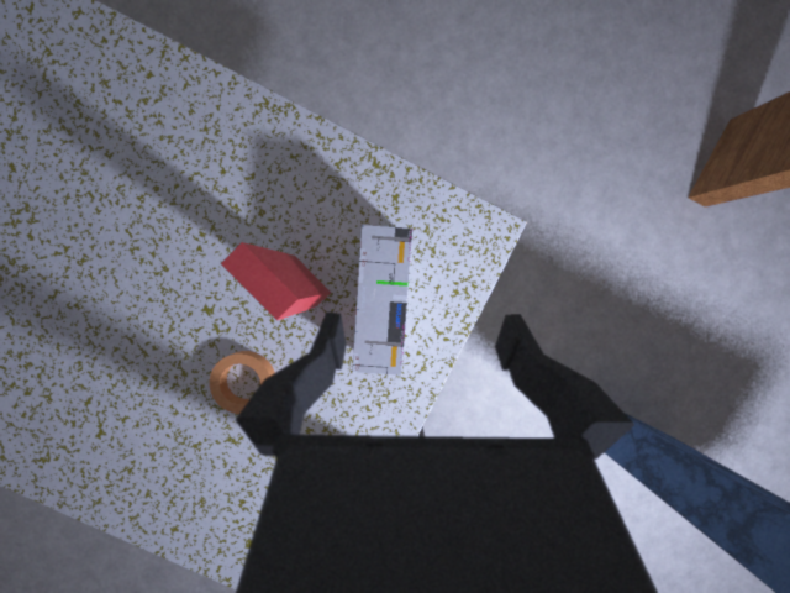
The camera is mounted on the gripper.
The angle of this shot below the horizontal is 87°.
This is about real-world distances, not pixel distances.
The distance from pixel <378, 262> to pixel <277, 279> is 5.9 in.
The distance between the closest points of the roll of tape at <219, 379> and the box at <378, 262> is 6.6 in.
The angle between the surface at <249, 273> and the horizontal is 0°.
